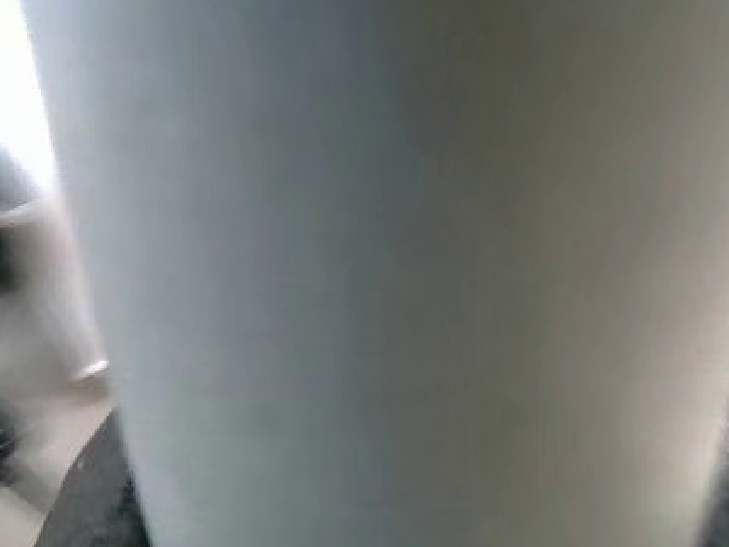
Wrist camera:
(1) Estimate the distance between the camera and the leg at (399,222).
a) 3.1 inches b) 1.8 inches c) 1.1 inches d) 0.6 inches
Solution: b)
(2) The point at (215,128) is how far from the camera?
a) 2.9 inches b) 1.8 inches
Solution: b)
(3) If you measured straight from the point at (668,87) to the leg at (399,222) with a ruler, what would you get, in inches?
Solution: 0.8 inches
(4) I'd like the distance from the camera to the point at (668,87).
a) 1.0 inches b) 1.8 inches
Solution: b)
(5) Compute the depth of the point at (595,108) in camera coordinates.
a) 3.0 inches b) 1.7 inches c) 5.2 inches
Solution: b)
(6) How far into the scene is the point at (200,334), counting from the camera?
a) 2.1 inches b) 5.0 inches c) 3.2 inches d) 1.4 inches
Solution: a)
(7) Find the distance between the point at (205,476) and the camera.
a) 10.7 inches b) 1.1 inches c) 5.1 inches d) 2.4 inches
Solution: d)
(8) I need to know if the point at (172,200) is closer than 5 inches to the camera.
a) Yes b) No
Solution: a)
